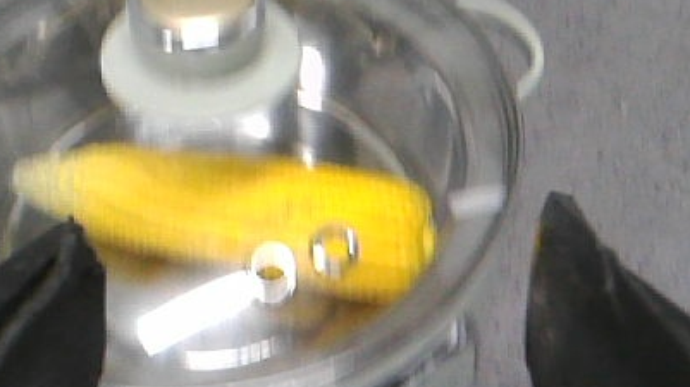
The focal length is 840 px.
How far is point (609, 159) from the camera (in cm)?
48.4
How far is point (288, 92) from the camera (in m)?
0.29
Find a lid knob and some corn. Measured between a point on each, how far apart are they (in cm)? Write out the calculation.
Lid knob: at (195, 21), depth ≈ 26.9 cm
Corn: at (150, 202), depth ≈ 34.8 cm
Difference across the image ≈ 7.4 cm
Depth difference = 34.8 - 26.9 = 7.9 cm
Straight-line distance = sqrt(difference across the image^2 + depth difference^2) = sqrt(7.4^2 + 7.9^2) = 10.8 cm
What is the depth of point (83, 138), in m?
0.39
